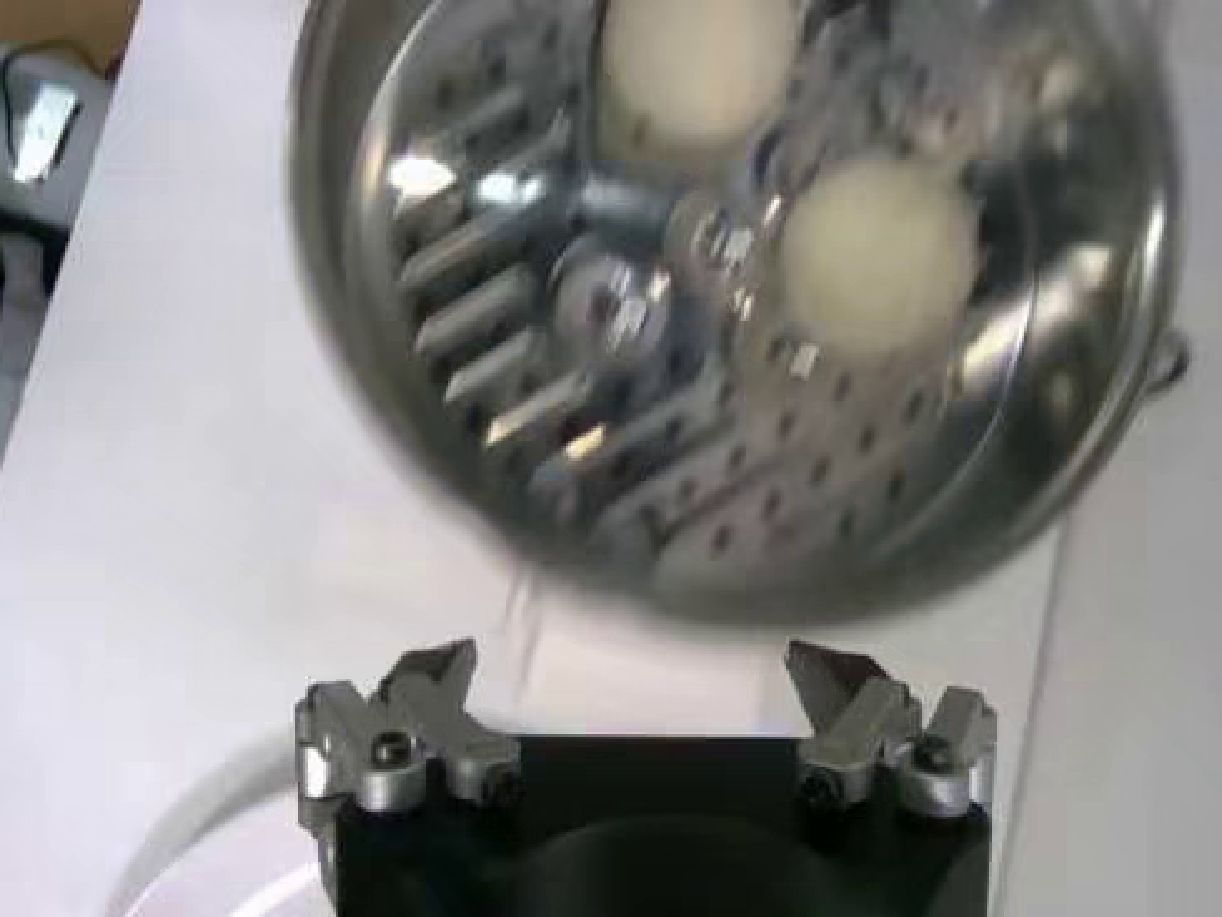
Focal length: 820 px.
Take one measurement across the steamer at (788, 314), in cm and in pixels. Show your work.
Actual size ≈ 27.6 cm
Edges: (324, 314), (1168, 314)
Size in the image = 1168 − 324 = 844 px
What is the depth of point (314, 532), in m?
0.449
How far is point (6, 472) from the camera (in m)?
0.434
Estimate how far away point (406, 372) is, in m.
0.312
